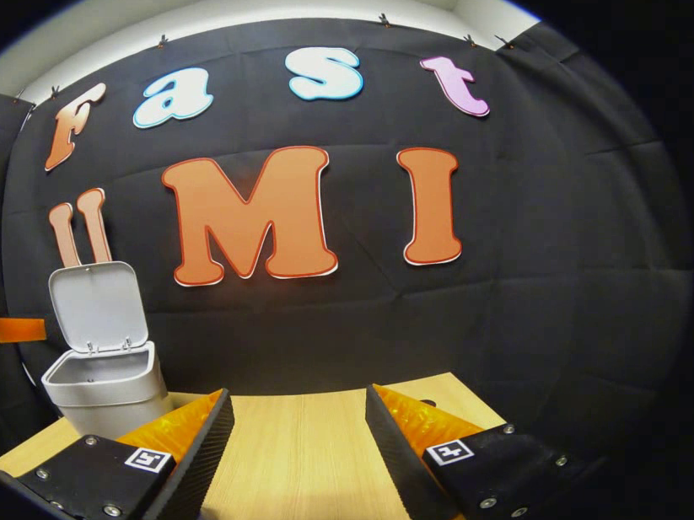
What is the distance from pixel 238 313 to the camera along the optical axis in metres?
0.598

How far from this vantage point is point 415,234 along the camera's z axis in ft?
2.160

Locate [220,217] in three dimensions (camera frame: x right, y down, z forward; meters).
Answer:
(-0.274, -0.112, 0.547)

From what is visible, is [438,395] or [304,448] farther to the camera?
[438,395]

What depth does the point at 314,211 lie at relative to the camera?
591 mm

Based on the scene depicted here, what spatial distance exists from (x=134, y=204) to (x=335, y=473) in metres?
0.816

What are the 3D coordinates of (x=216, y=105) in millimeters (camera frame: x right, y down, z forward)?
(-291, -442, 511)

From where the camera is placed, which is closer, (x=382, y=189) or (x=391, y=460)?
(x=391, y=460)

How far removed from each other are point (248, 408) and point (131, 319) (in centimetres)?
39.6

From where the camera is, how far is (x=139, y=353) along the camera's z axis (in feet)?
1.344

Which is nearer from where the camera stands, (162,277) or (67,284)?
(67,284)

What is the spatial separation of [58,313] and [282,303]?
517mm

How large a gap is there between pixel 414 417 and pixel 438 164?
67.8cm

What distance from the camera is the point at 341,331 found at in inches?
26.05

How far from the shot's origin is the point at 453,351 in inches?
29.77

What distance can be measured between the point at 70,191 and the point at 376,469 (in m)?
1.095

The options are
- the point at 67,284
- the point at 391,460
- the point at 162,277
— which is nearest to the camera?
the point at 391,460

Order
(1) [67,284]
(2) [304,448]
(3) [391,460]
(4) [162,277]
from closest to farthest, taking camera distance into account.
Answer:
(3) [391,460] → (1) [67,284] → (2) [304,448] → (4) [162,277]

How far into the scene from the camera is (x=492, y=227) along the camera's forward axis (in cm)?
71.2

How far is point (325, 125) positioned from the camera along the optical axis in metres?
0.575

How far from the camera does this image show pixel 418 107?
0.617 m

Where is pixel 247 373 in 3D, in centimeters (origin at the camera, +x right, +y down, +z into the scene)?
(-25.4, 34.7, 63.2)

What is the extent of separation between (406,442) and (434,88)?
878mm
